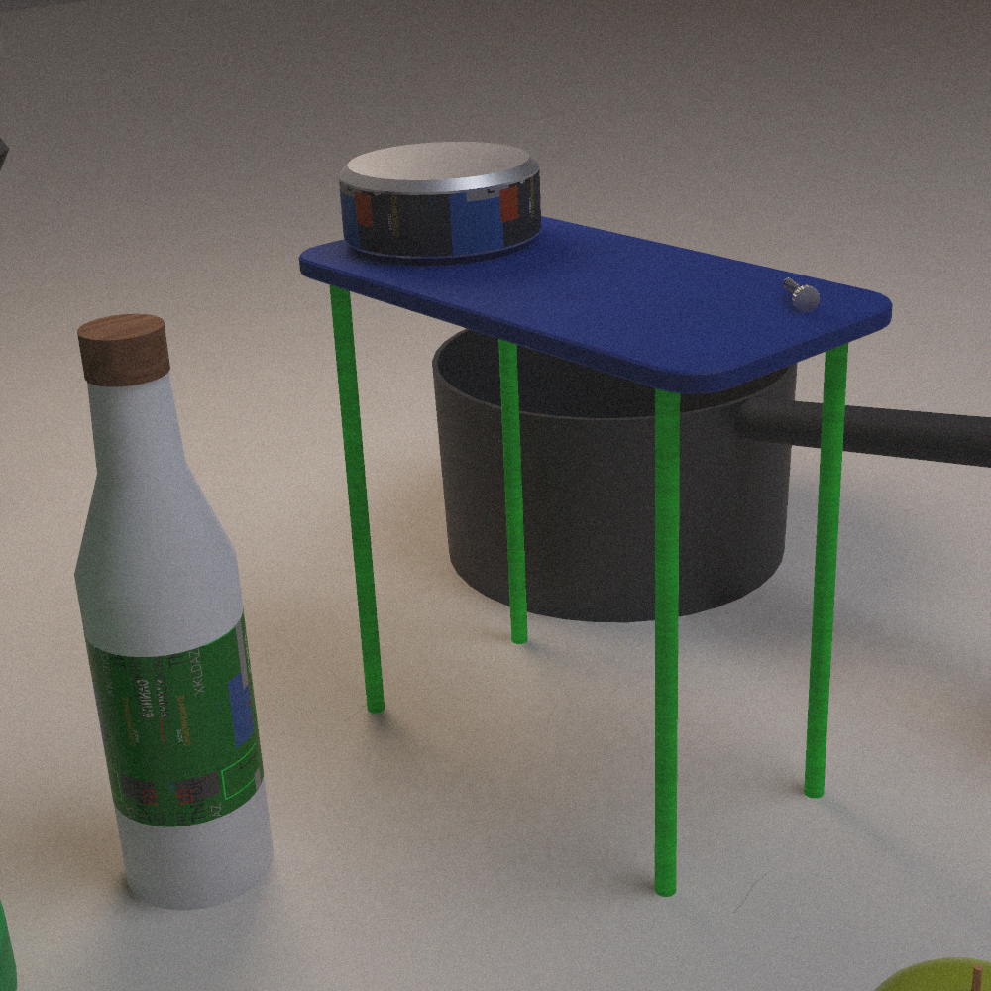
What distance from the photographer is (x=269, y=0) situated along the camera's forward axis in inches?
144.71

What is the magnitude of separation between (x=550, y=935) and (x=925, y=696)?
242 mm

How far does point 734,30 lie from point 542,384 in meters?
2.115

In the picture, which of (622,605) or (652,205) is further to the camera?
(652,205)

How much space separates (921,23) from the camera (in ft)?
9.300

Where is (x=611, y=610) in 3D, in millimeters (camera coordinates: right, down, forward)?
(61, 60, 798)

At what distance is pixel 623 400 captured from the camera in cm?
95.4

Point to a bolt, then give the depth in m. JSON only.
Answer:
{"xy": [802, 295], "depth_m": 0.544}

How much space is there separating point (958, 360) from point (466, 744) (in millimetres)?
614

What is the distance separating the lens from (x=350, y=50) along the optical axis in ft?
9.280

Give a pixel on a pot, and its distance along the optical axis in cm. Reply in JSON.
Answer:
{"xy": [613, 478], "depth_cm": 76.5}

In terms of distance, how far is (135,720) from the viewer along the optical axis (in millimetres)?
569

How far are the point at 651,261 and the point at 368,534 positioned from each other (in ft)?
0.596

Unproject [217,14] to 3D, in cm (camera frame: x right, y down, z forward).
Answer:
(-62.8, -108.7, 345.2)

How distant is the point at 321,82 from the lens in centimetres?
249.0

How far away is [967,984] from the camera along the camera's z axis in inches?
17.85

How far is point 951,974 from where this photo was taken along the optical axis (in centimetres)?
45.9

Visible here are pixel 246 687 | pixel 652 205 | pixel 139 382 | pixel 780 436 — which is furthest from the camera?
pixel 652 205

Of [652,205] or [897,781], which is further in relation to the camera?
[652,205]
